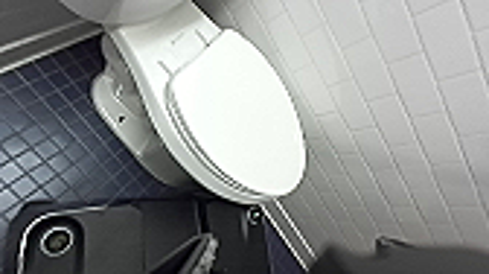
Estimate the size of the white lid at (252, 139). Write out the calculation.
True span ≈ 39.9 cm
Opposite edges: (199, 59), (286, 190)
Span in the image = sqrt((286 - 199)^2 + (190 - 59)^2) = 157 px
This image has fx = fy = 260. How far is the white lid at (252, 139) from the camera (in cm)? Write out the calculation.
Depth = focal length * true span / span in the image = 260 * 39.9 / 157 = 66.1 cm
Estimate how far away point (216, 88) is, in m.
0.606
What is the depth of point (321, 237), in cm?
117.9
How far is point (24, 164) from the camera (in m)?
0.718
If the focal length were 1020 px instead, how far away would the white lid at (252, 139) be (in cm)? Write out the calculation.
Depth = focal length * true span / span in the image = 1020 * 39.9 / 157 = 259.2 cm
